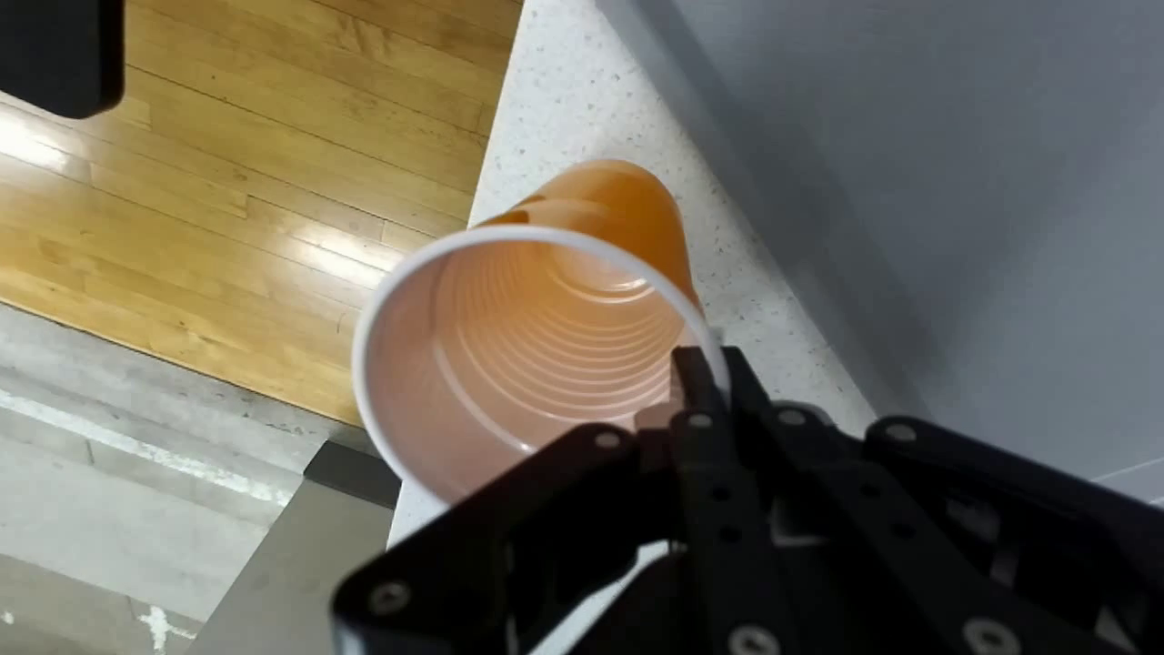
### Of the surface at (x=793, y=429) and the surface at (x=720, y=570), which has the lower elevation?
the surface at (x=793, y=429)

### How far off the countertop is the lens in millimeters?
272 millimeters

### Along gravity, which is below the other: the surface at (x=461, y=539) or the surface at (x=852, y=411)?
the surface at (x=852, y=411)

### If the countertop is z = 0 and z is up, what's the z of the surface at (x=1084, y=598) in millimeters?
201 millimeters

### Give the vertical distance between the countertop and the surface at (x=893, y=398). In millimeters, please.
16 millimeters

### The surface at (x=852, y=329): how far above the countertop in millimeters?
16 millimeters

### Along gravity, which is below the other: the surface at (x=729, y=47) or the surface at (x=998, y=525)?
the surface at (x=729, y=47)

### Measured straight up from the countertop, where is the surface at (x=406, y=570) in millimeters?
220 millimeters

